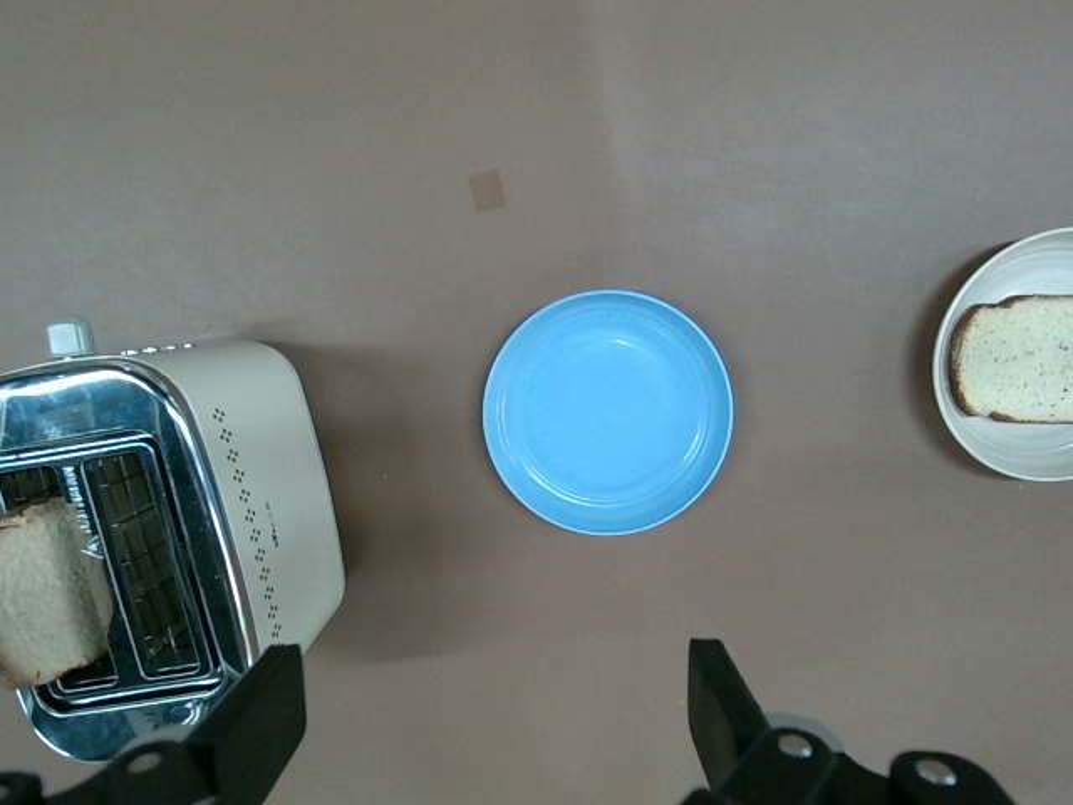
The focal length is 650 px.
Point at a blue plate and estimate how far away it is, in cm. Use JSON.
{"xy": [609, 401], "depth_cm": 53.1}
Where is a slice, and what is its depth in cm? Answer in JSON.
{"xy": [1011, 347], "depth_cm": 50.7}
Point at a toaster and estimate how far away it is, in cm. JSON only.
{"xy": [180, 448], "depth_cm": 36.7}
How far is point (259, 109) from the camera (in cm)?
50.8
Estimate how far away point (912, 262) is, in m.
0.514
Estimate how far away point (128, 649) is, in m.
0.389
